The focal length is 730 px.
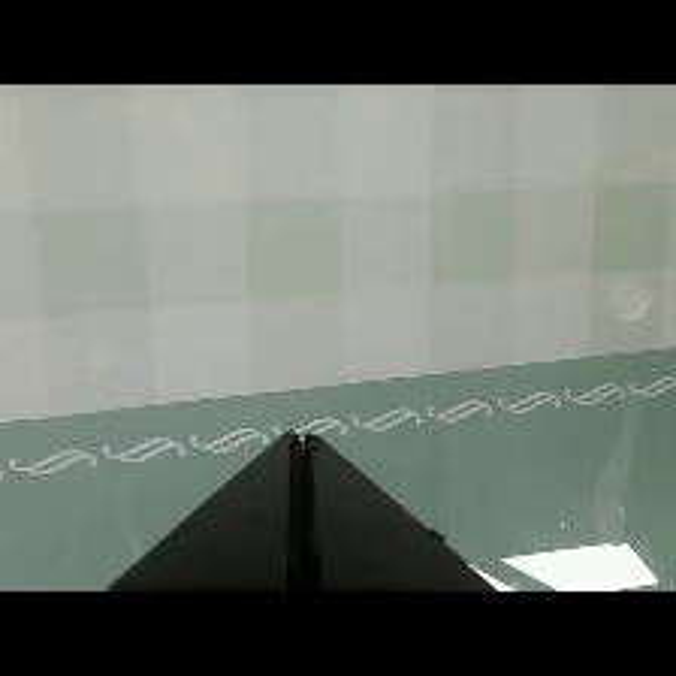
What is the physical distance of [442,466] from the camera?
12.91 inches

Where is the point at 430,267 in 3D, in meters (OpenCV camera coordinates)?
(0.048, -0.035, 0.306)

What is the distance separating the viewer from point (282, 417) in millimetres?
304

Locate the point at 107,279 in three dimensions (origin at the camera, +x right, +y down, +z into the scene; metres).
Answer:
(-0.078, -0.027, 0.274)

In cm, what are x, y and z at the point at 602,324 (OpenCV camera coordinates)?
(13.2, -1.2, 33.4)

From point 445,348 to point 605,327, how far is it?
0.08m

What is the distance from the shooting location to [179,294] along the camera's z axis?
11.10 inches

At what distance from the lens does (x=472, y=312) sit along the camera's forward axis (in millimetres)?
316

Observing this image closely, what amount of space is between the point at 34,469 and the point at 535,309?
0.726 feet

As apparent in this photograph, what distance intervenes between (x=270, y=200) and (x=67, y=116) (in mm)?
79

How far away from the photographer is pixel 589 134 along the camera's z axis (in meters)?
0.31

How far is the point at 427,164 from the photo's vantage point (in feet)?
0.97

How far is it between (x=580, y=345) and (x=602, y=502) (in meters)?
0.08

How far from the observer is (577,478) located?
348 millimetres

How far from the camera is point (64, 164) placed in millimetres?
260

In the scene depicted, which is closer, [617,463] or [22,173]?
[22,173]

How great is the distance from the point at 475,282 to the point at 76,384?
0.17 meters

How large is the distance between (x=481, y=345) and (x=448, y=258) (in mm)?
43

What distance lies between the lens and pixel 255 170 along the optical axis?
279mm
